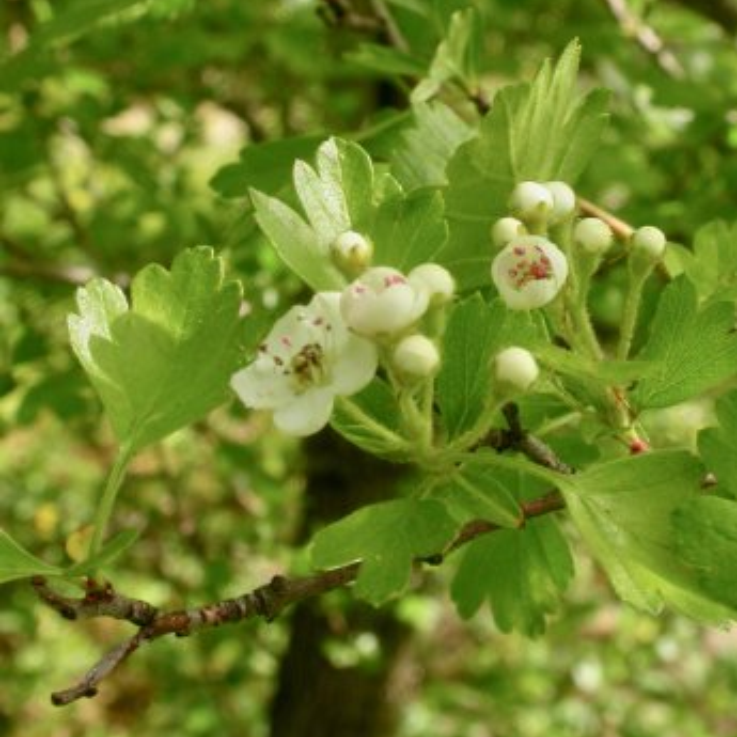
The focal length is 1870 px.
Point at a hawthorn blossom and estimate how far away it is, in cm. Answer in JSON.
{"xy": [306, 366], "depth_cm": 22.8}
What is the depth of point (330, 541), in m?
0.232
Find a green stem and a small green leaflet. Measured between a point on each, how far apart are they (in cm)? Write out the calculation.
Green stem: pixel (110, 500), depth ≈ 23.5 cm
Small green leaflet: pixel (518, 157), depth ≈ 24.6 cm
Offset across the image ≈ 6.8 cm
Depth offset = 24.6 - 23.5 = 1.1 cm
Straight-line distance = √(offset across the image² + depth offset²) = √(6.8² + 1.1²) = 6.9 cm
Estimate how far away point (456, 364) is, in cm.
23.6
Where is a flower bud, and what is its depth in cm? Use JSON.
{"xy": [383, 302], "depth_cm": 22.0}
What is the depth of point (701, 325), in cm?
24.2
